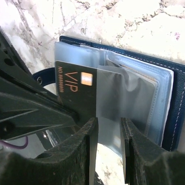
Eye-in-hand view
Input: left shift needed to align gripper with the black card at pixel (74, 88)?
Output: yes
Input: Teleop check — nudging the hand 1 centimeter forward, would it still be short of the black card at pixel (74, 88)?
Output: yes
